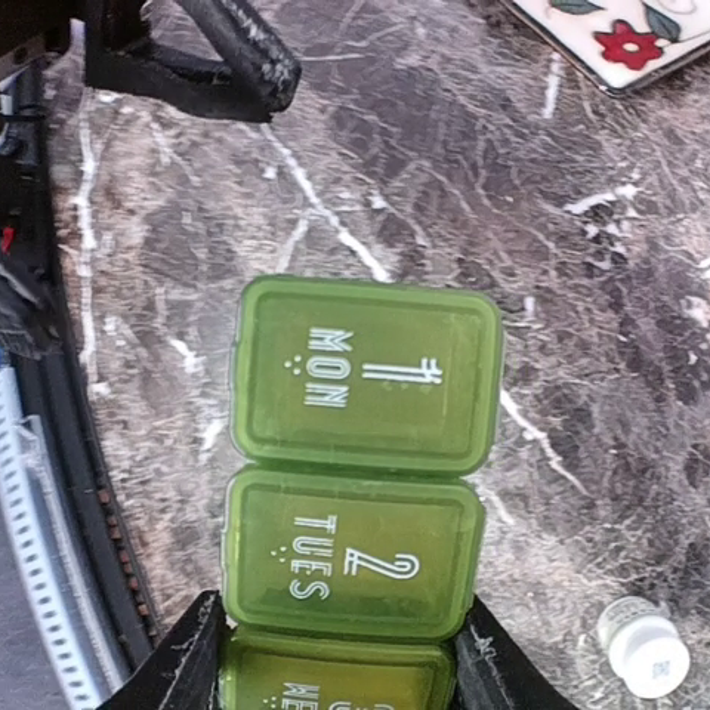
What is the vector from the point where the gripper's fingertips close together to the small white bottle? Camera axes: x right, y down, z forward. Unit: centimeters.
(11.2, 5.4, 4.4)
